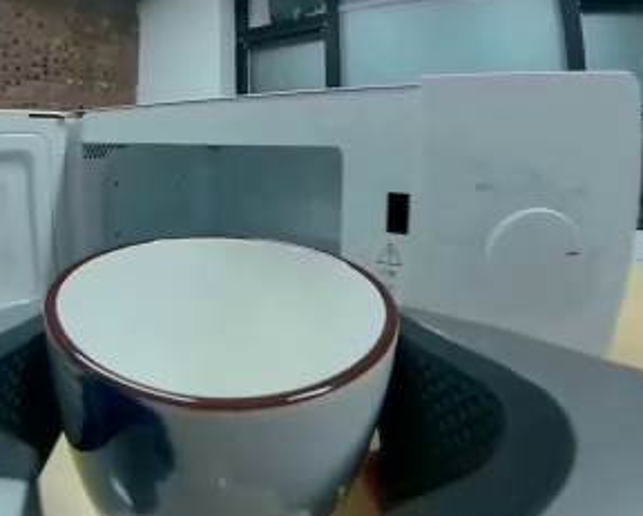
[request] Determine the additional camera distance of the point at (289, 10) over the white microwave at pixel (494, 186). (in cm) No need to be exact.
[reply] 212 centimeters
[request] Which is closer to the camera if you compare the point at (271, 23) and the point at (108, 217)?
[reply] the point at (108, 217)
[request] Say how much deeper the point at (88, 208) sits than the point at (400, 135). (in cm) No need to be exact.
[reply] 13 centimeters
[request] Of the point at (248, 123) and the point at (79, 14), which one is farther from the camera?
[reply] the point at (79, 14)
